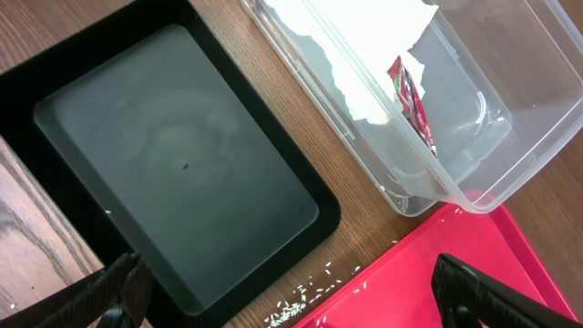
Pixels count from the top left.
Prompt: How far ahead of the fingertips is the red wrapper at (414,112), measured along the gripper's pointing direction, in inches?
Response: 7.7 in in the pointing direction.

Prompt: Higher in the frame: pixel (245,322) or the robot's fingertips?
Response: In the frame, the robot's fingertips appear higher than pixel (245,322).

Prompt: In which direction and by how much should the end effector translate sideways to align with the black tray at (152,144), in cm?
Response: Estimate: 13.6 cm to the left.

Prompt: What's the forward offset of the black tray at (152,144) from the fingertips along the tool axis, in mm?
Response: 195 mm more.

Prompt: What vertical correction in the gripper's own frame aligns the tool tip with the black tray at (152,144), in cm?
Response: You'd move 3.7 cm down.

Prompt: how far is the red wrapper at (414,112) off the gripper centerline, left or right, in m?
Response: It comes to 0.112 m to the right.

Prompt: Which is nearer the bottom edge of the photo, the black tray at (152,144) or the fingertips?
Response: The fingertips are nearer the bottom of the photo than the black tray at (152,144).

